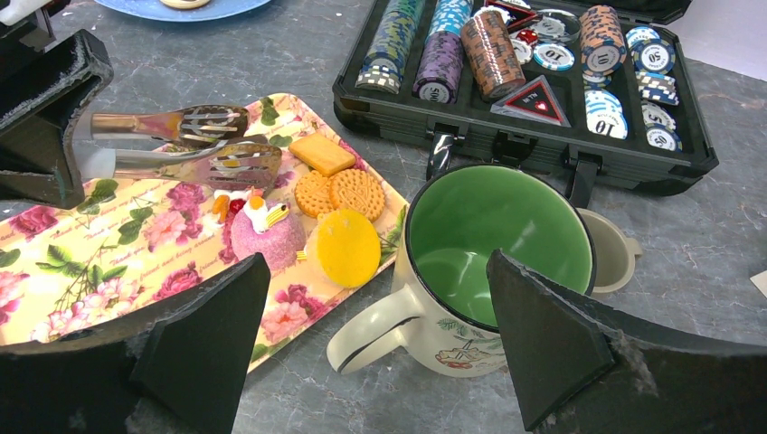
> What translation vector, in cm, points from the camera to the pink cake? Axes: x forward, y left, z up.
28.2, 7.3, -1.7
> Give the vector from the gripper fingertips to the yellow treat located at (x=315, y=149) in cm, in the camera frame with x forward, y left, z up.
19.7, 5.7, 7.7
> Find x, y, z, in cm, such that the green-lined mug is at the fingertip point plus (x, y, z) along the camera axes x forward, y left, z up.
10.8, -7.0, 2.4
